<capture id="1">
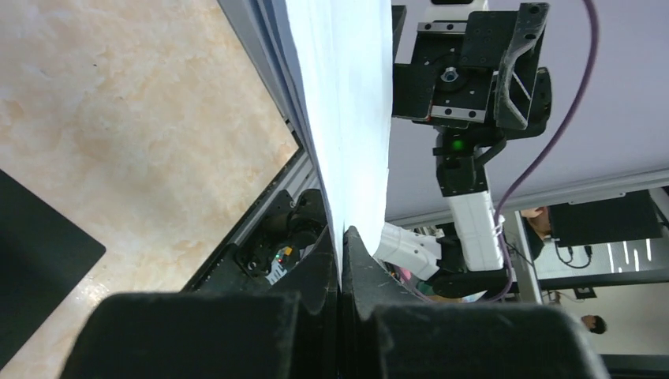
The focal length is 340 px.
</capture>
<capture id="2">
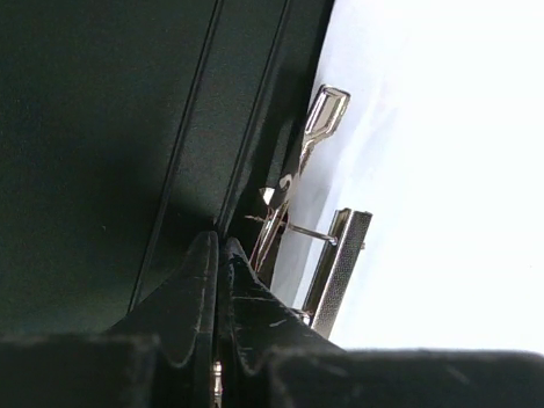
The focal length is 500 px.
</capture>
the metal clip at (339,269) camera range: 158 millimeters.
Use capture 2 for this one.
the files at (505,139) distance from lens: 183 millimeters.
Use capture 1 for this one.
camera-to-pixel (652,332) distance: 3762 millimeters.
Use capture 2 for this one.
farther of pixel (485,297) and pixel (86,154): Pixel (485,297).
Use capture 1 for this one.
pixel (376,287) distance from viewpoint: 81 millimeters.
